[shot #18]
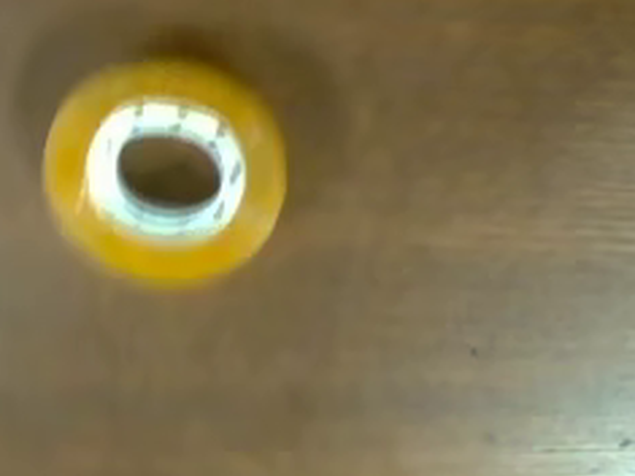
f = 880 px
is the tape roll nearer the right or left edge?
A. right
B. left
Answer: B. left
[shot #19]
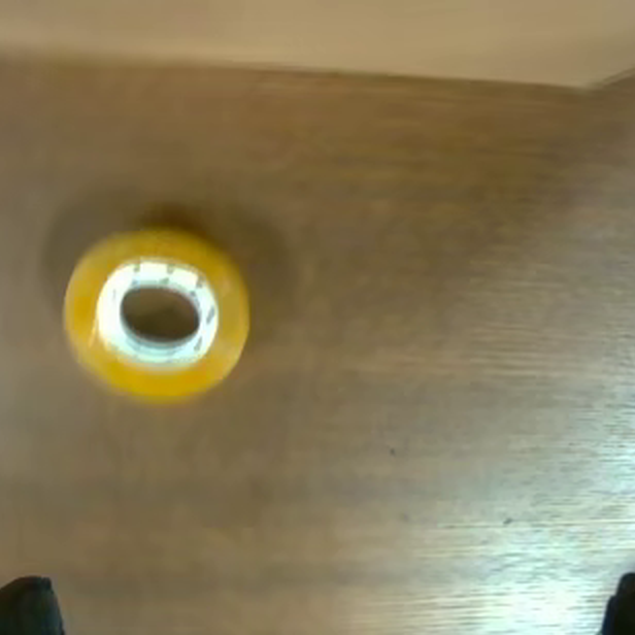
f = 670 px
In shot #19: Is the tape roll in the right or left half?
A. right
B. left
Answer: B. left
